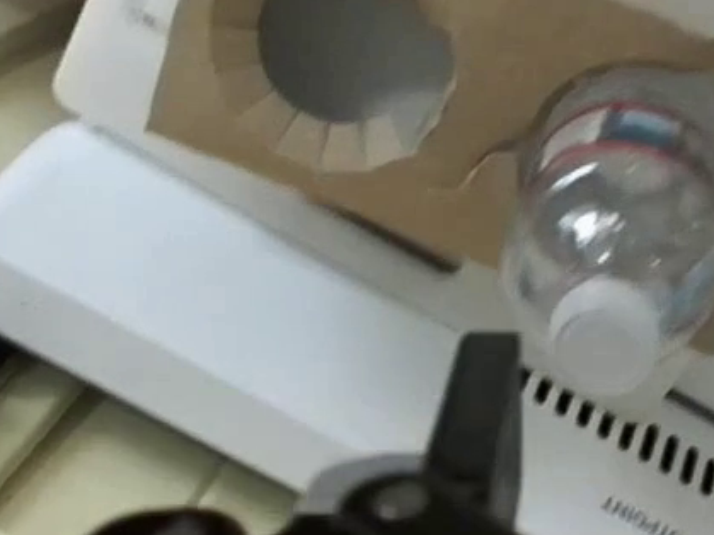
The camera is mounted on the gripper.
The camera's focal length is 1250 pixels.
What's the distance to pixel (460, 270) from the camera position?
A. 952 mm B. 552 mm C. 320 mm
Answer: B
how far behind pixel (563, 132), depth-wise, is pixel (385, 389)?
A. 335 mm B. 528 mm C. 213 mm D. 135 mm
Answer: D
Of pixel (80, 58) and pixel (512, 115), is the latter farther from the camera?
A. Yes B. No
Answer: B
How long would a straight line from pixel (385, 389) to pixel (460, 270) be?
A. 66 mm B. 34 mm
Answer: A
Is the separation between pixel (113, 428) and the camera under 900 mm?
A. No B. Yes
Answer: B
